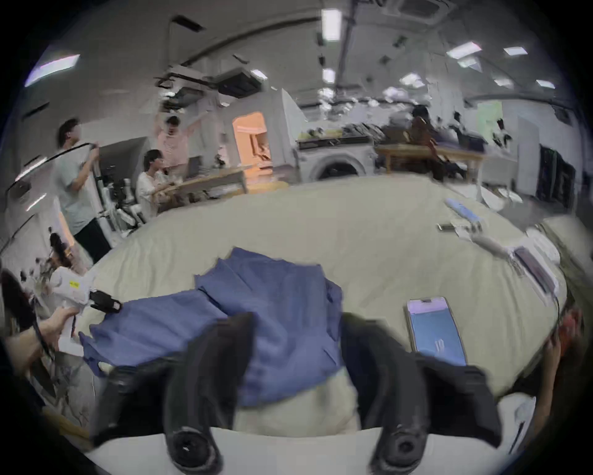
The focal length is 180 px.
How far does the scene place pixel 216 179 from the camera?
115.3 centimetres

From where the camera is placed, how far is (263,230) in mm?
544

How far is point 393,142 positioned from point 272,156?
5171 mm

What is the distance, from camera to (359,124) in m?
1.342

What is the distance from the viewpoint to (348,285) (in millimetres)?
283

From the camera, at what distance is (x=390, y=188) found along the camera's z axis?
718mm

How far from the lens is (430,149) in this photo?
0.992 metres

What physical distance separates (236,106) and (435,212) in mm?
6867

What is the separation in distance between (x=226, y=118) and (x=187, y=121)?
4.680 ft

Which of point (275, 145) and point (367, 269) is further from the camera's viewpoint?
point (275, 145)

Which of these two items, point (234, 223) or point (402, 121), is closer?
point (234, 223)

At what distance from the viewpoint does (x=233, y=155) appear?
5.689m

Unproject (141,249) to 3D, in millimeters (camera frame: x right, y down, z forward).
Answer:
(-702, 51, 595)

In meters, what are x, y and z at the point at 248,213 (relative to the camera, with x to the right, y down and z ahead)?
(-0.203, -0.104, 0.726)

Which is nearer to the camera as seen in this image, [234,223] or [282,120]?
[234,223]

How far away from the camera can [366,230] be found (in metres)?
0.430

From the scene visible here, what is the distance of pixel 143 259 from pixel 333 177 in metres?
1.332

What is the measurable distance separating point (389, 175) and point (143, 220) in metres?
2.530

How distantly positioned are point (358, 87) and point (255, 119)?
173.85 inches

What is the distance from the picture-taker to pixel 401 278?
0.877ft

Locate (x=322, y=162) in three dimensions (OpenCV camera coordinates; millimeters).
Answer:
(198, -578, 1263)

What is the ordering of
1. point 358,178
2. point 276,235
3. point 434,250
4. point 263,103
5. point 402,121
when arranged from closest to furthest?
1. point 434,250
2. point 276,235
3. point 358,178
4. point 402,121
5. point 263,103

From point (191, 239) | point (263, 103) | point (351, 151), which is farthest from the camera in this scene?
point (263, 103)
